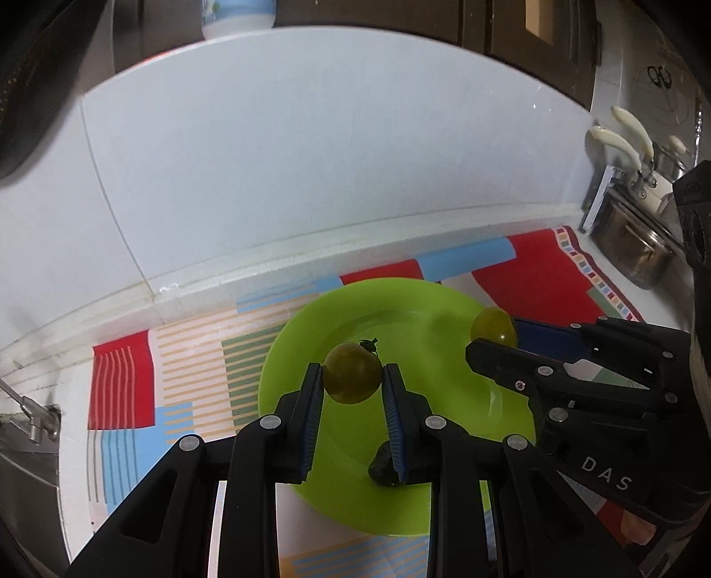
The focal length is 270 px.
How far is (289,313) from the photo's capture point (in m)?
0.243

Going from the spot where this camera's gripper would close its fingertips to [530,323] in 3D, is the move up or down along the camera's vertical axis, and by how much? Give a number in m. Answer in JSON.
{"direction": "up", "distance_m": 0.023}

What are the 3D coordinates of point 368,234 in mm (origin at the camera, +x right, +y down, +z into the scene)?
(16, -67, 266)

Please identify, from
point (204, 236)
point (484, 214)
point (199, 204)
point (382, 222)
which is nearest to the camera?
point (199, 204)

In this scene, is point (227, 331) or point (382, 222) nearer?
point (227, 331)

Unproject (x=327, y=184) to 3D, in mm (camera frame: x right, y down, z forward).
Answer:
(-21, -100, 217)

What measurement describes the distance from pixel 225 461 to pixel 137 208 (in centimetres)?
20.4

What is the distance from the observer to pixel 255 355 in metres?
0.221

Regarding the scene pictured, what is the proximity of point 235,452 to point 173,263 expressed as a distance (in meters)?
0.209

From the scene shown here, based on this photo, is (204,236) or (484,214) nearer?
(204,236)

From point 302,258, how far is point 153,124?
0.179 m

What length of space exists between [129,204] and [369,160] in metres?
0.205

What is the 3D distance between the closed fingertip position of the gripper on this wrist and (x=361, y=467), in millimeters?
79

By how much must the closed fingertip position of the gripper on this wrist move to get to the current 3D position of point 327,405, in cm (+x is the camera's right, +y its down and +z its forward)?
(-1.8, 4.1, 5.8)

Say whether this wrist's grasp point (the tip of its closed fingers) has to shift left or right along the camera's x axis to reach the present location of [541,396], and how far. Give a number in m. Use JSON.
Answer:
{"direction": "right", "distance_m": 0.077}

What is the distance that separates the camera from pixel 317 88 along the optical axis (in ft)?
0.502

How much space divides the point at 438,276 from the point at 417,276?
2.6 centimetres

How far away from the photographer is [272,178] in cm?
19.5

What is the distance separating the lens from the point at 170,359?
20.9cm

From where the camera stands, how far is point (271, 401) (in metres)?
0.177

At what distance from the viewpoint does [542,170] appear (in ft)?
0.945

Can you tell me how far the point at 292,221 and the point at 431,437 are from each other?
20.8 centimetres

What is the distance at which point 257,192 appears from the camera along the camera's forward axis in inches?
7.82

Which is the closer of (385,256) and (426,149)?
(426,149)

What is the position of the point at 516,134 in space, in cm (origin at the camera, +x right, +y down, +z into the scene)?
(19.3, -19.6, 23.3)

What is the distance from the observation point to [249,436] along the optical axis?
6.9cm

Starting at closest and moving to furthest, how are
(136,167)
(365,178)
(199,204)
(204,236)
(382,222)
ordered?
(136,167) → (199,204) → (204,236) → (365,178) → (382,222)
